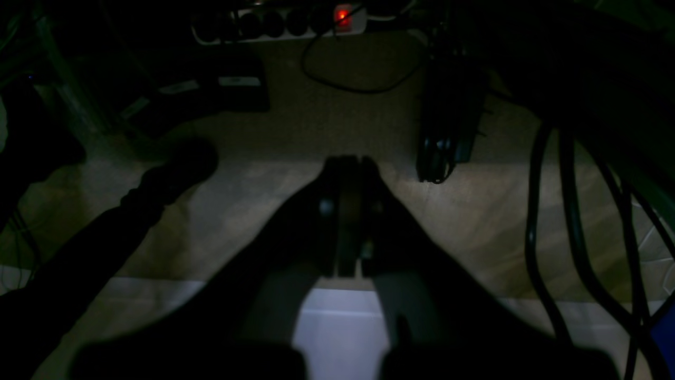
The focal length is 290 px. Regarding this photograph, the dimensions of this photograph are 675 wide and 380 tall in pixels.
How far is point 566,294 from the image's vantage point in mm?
873

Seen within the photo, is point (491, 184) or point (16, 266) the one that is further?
point (16, 266)

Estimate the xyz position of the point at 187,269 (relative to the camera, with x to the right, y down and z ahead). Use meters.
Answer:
(-0.506, 0.249, 0.931)

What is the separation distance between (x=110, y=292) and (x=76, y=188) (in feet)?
1.256

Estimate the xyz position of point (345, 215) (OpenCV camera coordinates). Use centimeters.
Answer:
(0.1, 0.6, 8.2)

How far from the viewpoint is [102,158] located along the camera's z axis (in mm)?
685

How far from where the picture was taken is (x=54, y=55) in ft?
1.491

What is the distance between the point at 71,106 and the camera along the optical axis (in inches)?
20.47

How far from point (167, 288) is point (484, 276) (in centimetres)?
100.0

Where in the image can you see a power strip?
[279, 24]

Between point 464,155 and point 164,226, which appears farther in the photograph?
point 164,226

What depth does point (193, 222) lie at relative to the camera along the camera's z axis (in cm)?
79.6

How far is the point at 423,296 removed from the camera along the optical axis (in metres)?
0.061

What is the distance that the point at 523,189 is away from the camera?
653mm

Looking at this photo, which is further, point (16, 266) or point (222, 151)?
point (16, 266)

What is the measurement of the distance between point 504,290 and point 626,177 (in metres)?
0.857

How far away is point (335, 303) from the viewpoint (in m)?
0.911

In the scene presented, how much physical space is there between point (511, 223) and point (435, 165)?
0.996 ft
